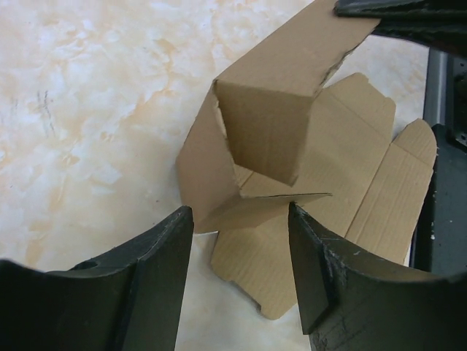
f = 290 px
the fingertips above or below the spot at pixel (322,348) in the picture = above
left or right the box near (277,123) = right
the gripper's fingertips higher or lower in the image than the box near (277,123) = lower
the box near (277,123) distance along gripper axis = 14 millimetres
